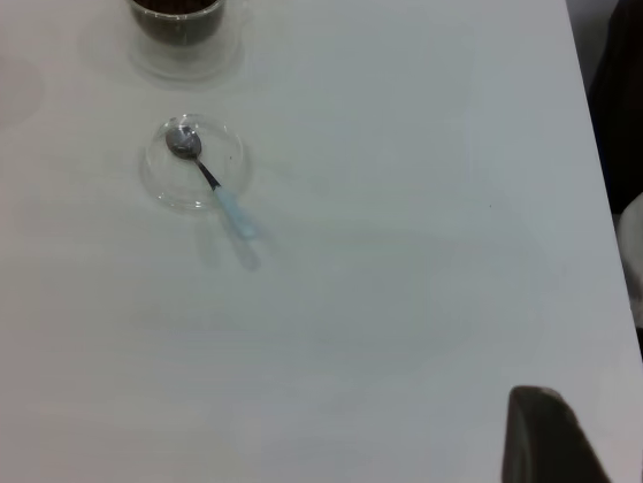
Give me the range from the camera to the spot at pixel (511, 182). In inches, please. 22.7
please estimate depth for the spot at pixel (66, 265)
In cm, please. 50.2
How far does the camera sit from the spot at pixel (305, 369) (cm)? 47.9
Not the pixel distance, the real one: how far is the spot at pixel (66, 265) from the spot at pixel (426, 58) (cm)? 36.0
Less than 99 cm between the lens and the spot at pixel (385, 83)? yes
